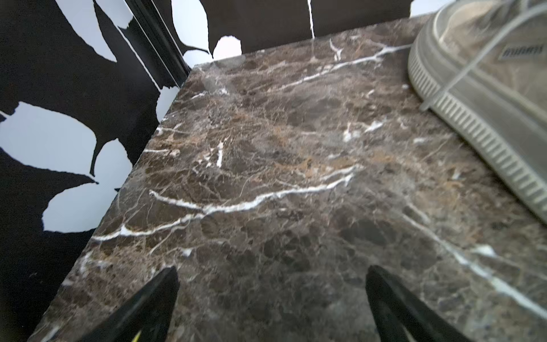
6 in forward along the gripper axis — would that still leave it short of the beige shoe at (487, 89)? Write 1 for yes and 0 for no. 0
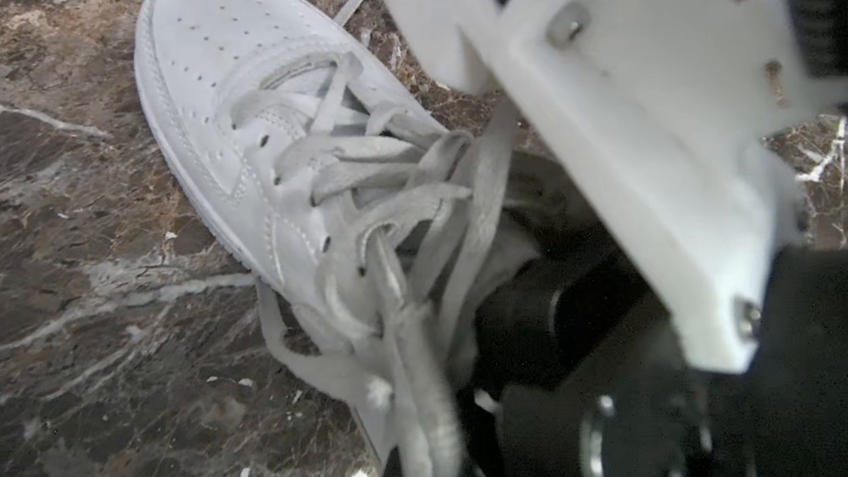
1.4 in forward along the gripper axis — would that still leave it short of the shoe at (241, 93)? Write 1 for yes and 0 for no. 1
